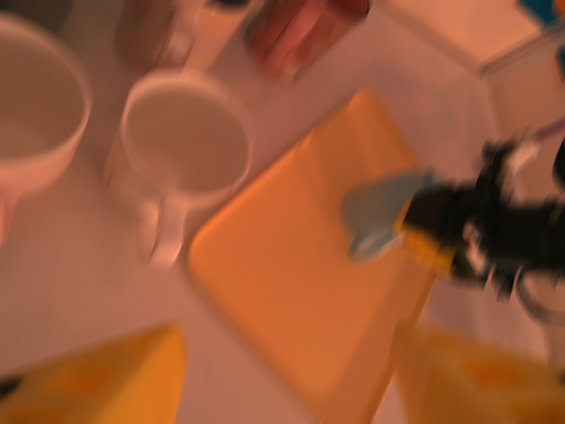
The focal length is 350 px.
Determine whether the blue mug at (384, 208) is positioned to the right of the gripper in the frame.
yes
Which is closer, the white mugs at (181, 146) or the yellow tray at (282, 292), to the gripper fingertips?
the white mugs
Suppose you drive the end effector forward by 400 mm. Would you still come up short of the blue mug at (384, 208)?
no
